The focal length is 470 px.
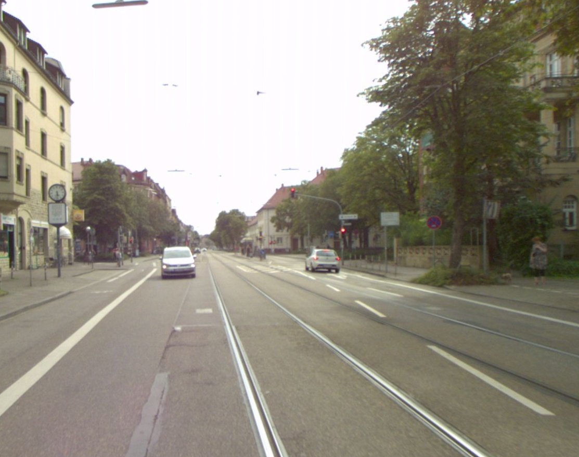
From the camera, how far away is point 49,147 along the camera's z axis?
34.3 meters

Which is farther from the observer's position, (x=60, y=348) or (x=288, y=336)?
(x=288, y=336)

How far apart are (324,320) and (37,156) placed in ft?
94.5

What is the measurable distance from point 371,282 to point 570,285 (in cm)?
765

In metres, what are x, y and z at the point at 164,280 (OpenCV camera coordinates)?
(-6.71, 2.71, 23.94)

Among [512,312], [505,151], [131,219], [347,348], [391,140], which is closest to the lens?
[347,348]

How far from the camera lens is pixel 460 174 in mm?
20731

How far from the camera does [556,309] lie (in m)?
14.7

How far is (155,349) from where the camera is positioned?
7.41m

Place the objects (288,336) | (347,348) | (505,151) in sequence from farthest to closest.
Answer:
(505,151) → (288,336) → (347,348)

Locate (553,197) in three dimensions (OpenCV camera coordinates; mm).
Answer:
(12945, -1509, 28703)

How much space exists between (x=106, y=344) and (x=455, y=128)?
15660mm

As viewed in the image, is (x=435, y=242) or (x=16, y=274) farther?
(x=435, y=242)

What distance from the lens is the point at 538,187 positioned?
29.4 m

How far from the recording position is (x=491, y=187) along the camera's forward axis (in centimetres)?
2678

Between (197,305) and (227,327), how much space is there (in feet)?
13.2

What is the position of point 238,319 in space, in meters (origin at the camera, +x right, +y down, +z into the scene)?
(-1.34, 2.19, 11.39)

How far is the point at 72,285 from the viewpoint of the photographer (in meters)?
20.5

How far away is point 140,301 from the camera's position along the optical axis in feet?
46.5

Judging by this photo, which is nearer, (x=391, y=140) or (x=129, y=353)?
(x=129, y=353)

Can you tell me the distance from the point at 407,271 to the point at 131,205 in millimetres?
40052

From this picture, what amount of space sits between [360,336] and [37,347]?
601 centimetres

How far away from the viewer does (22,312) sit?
36.9 ft
